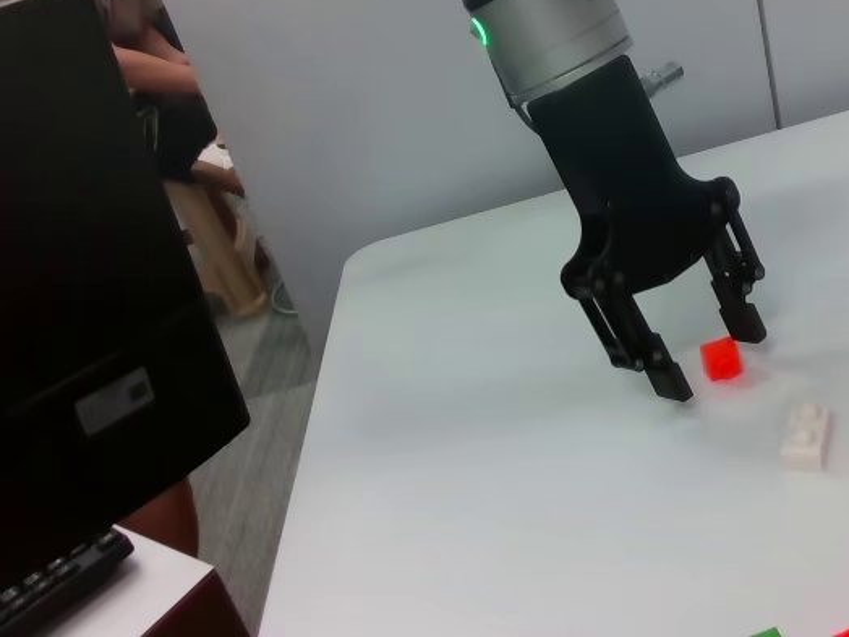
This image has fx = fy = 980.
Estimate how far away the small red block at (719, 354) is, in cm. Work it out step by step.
True span ≈ 2.0 cm
Edge pixels: (717, 339), (725, 382)
Span in pixels = √((725 − 717)² + (382 − 339)²) = 44 px
Distance = focal length × true span / span in pixels = 980 × 2.0 / 44 = 44.5 cm
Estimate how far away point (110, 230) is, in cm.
63.1
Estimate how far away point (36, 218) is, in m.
0.592
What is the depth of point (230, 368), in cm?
75.3
